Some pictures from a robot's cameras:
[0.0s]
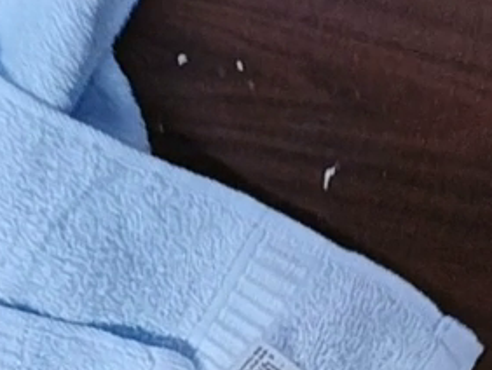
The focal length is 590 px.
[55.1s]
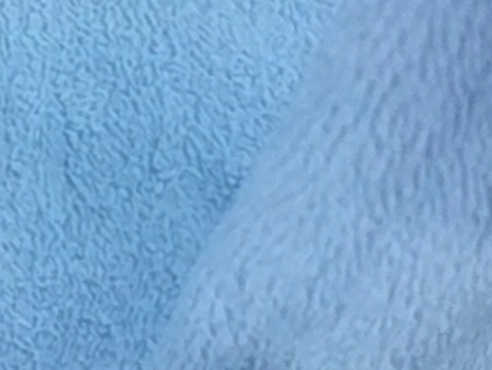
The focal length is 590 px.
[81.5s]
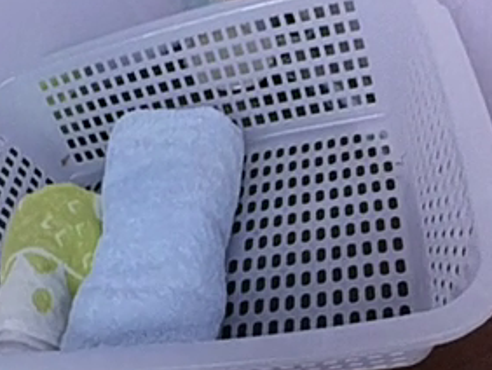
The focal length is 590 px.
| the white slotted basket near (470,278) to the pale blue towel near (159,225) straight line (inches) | 7.1 |
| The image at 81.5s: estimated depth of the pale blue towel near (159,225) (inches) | 13.3 |
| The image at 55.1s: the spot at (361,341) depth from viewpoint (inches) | 3.1 |
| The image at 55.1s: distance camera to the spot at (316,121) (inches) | 3.0 |
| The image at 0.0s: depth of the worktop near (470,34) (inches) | 7.2 |
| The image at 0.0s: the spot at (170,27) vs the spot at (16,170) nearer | spot at (16,170) |
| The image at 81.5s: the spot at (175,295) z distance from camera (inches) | 12.1 |
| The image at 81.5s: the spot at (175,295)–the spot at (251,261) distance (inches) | 3.1 |
